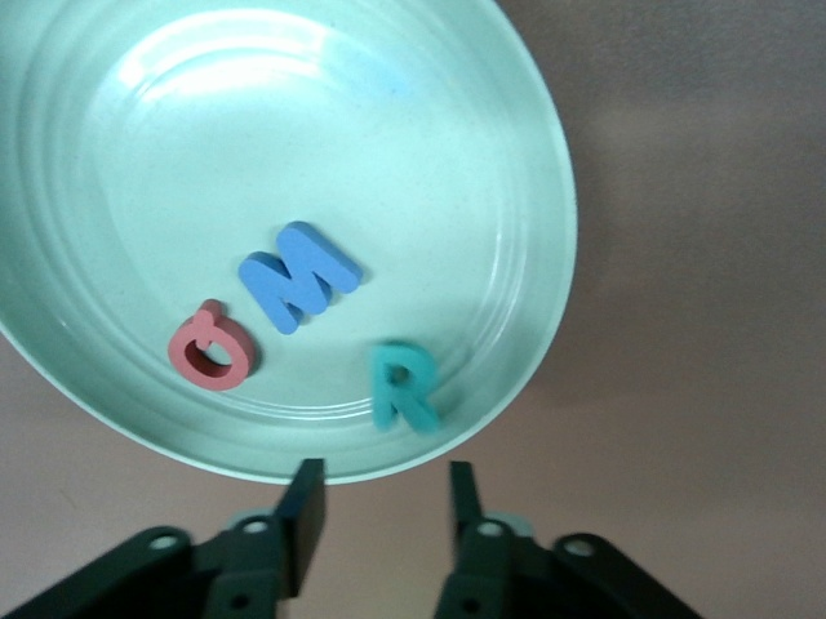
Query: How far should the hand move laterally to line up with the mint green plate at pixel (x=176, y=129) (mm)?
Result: 67 mm left
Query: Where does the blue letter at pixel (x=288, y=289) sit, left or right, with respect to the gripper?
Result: Left
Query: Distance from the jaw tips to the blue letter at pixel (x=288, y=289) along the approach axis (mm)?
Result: Approx. 18 mm
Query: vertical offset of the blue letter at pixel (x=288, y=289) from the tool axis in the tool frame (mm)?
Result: 70 mm up
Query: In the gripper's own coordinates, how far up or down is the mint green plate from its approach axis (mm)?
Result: 122 mm up
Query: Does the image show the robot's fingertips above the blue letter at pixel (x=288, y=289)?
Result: No
